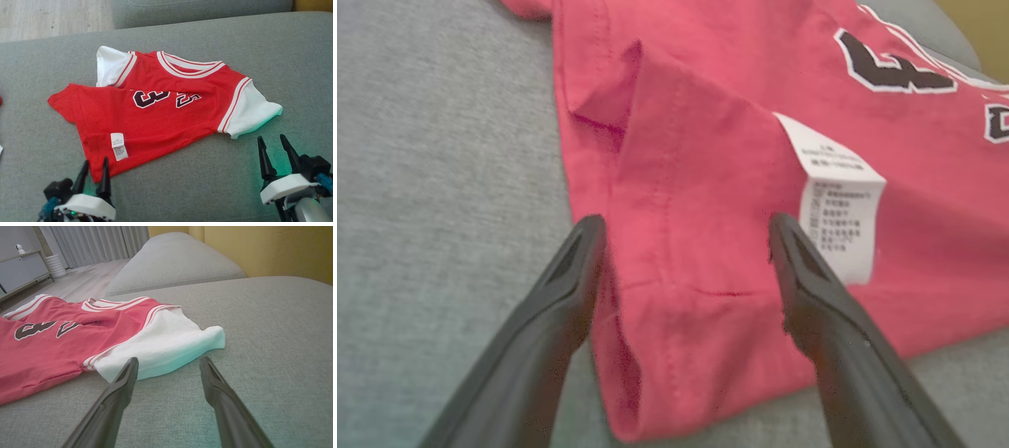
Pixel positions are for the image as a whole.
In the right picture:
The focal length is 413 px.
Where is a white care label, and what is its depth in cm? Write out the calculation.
Location: (841, 196)
Edge pixels: (828, 138), (860, 284)
Apparent size = √((860 − 828)² + (284 − 138)²) = 149 px
Real size ≈ 4.6 cm
Distance = focal length × real size / apparent size = 413 × 4.6 / 149 = 12.8 cm
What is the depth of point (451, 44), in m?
0.136
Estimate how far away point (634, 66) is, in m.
0.121
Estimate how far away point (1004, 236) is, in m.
0.153
